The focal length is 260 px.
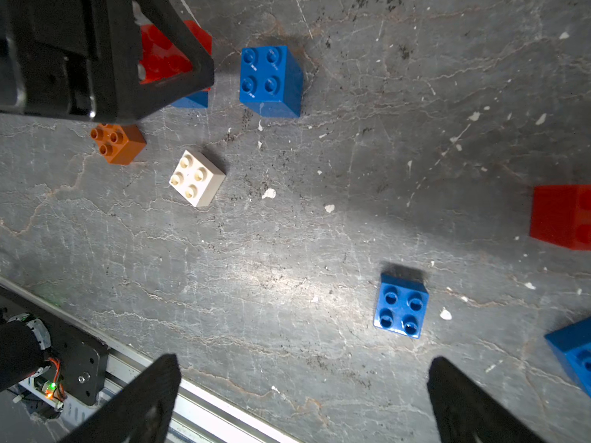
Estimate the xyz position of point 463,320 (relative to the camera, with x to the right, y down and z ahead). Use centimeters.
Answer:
(12.1, 6.7, 17.9)

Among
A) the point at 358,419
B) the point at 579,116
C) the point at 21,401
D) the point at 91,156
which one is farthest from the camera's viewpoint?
the point at 21,401

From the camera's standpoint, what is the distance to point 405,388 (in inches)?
7.70

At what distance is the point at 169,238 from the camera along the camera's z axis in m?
0.248

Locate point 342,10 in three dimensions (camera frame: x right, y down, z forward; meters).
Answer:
(0.034, -0.142, 0.183)

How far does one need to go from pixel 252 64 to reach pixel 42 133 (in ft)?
0.876

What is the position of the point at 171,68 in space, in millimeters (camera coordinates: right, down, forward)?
(-72, -84, 154)

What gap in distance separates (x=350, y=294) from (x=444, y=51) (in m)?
0.174

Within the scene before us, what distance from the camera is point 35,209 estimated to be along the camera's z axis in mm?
298

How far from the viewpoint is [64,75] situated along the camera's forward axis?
0.092 metres

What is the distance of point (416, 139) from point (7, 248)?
45.7cm

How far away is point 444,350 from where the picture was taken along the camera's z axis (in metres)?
0.184

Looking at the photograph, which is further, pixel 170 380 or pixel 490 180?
pixel 490 180

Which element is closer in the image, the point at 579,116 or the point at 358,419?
the point at 579,116

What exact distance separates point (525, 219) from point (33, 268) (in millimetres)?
480

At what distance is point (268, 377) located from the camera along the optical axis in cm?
23.1

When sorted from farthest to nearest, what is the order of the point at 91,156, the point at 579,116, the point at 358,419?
the point at 91,156 → the point at 358,419 → the point at 579,116

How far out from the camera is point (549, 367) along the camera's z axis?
16.5 centimetres

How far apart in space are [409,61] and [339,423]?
27.0 cm

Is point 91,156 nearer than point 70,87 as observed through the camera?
No

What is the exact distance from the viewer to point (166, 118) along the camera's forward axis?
236mm

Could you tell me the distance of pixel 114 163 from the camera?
25.9 cm

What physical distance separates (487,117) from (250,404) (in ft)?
0.951
